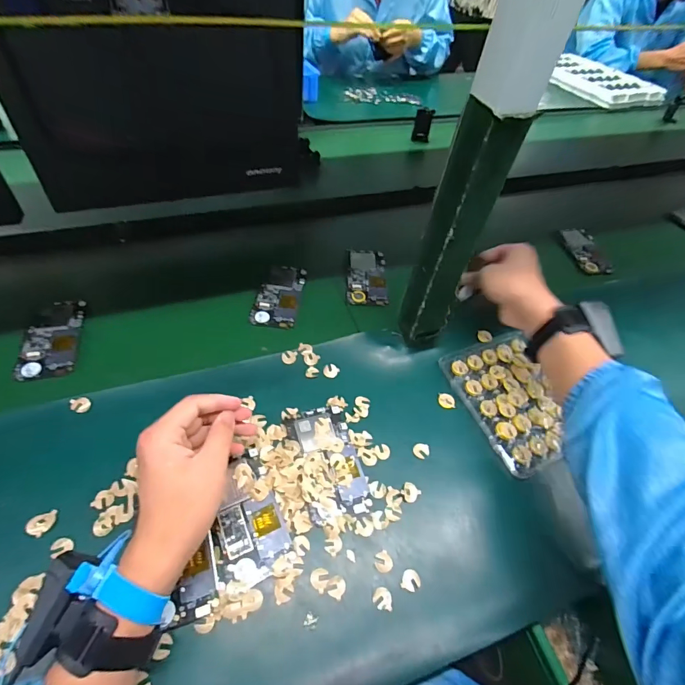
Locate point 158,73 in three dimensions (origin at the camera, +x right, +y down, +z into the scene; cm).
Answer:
(-24.6, -36.0, 53.3)

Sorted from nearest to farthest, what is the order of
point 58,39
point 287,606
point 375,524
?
1. point 287,606
2. point 375,524
3. point 58,39

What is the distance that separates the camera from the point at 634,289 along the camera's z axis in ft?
2.30

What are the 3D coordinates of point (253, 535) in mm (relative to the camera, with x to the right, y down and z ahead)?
(-86, 187, 385)

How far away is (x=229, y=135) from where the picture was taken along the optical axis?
2.058 feet

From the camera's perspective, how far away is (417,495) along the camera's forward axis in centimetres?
42.9

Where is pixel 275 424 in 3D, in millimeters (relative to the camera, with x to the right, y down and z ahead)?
(-78, 95, 463)

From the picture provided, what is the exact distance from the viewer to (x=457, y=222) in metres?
0.38

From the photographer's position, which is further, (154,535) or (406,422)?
(406,422)

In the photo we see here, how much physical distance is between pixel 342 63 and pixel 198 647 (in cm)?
141.3

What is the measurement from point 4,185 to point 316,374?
51.2cm

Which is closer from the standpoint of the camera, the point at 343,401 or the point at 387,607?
the point at 387,607

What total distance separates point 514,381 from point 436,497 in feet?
0.62

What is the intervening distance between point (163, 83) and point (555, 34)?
49.6 cm

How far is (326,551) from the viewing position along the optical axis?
389mm

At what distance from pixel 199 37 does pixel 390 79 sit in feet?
3.15

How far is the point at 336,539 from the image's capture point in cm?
39.7

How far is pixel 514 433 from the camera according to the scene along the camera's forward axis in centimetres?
46.8

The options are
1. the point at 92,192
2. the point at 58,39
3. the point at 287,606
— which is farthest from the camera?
the point at 92,192

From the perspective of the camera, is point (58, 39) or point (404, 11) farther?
point (404, 11)

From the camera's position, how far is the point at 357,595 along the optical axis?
0.37 meters

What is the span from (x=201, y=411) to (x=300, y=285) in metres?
0.30

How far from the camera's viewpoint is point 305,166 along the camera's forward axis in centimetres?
82.7
